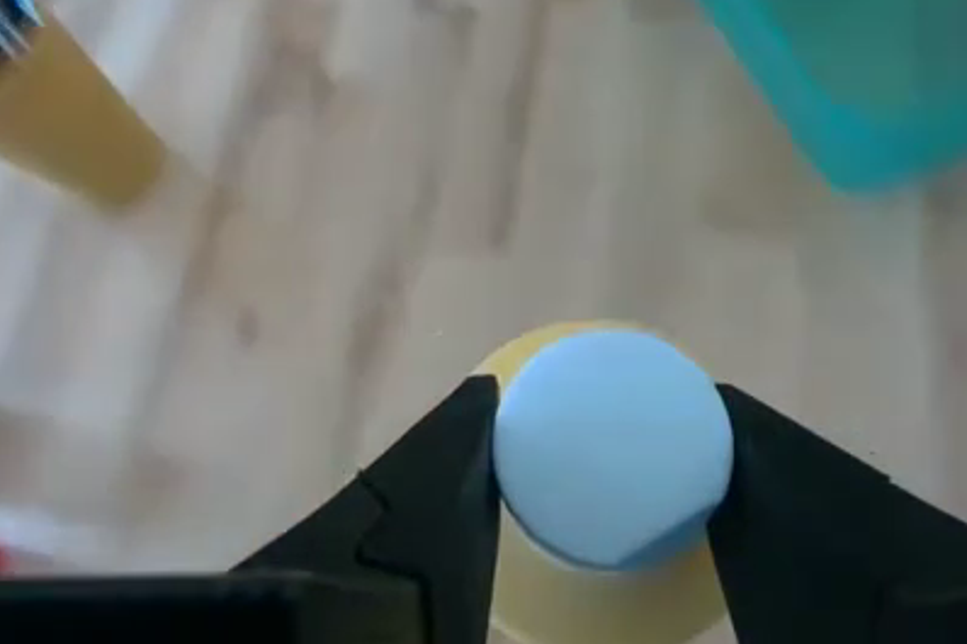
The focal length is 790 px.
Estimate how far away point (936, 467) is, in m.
0.282
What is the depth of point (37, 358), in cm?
41.0
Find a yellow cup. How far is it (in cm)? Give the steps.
Position in the image: (42, 110)
Edge pixels: (7, 160), (67, 35)
Apparent size = √((67 − 7)² + (160 − 35)²) = 139 px
True size ≈ 6.8 cm
Distance from the camera = focal length × true size ÷ apparent size = 790 × 6.8 ÷ 139 = 38.6 cm
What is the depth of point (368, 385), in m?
0.355
